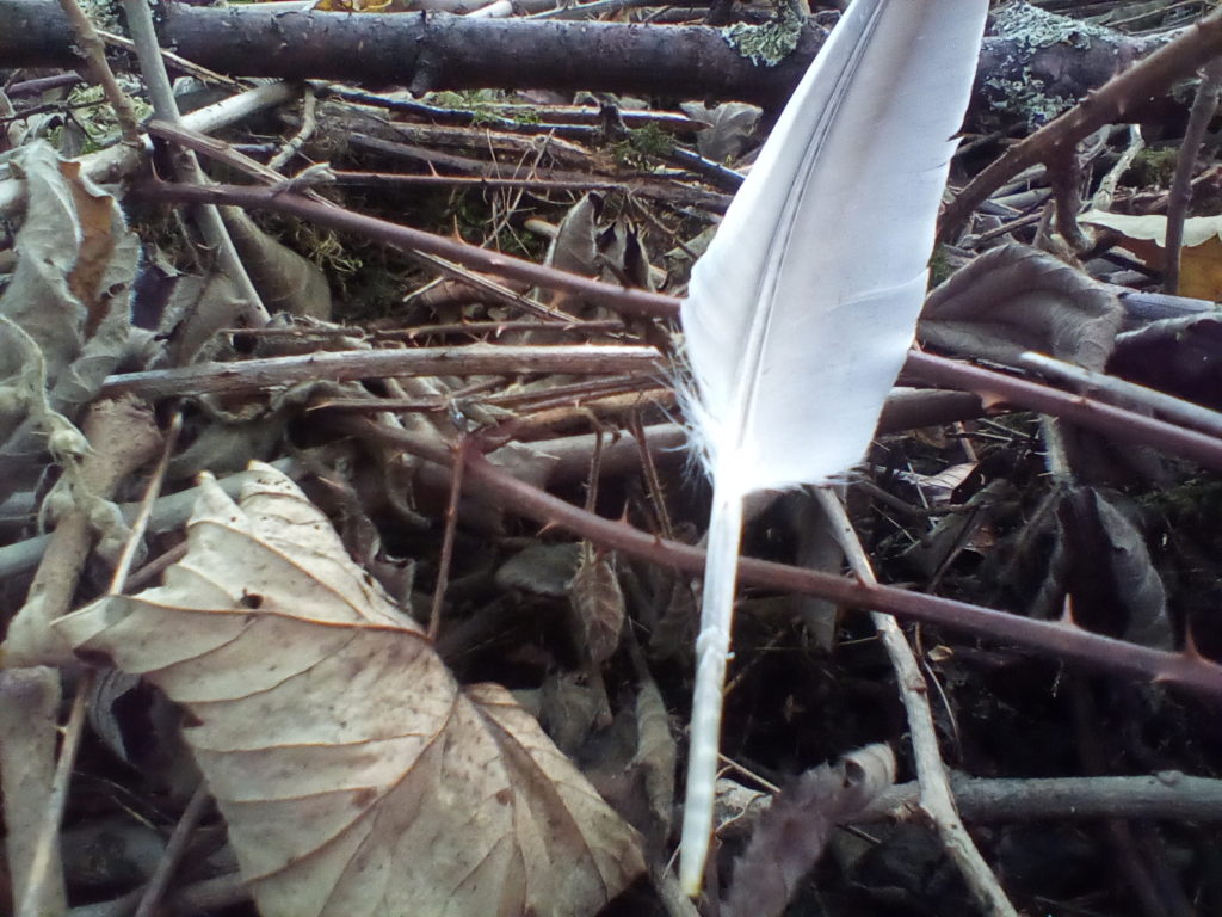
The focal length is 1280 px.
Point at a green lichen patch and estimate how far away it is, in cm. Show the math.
Pixel: (765, 39)
Edge pixels: (729, 45), (801, 32)
Apparent size = sqrt((801 - 729)**2 + (45 - 32)**2) = 73 px
True size ~ 2.1 cm
Depth = focal length * true size / apparent size = 1280 * 2.1 / 73 = 36.8 cm
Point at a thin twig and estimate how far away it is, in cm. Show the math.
Pixel: (449, 535)
Edge pixels: (431, 640), (463, 435)
Apparent size = sqrt((463 - 431)**2 + (640 - 435)**2) = 207 px
True size ~ 3.6 cm
Depth = focal length * true size / apparent size = 1280 * 3.6 / 207 = 22.3 cm
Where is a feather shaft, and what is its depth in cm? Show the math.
Pixel: (709, 679)
Edge pixels: (691, 893), (730, 490)
Apparent size = sqrt((730 - 691)**2 + (893 - 490)**2) = 405 px
True size ~ 5.8 cm
Depth = focal length * true size / apparent size = 1280 * 5.8 / 405 = 18.3 cm
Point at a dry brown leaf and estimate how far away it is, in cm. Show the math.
Pixel: (598, 603)
Edge pixels: (590, 546), (604, 662)
Apparent size = sqrt((604 - 590)**2 + (662 - 546)**2) = 117 px
True size ~ 2.1 cm
Depth = focal length * true size / apparent size = 1280 * 2.1 / 117 = 23.0 cm
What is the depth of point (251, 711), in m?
0.188
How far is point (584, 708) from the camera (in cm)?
22.4
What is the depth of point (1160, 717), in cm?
23.0
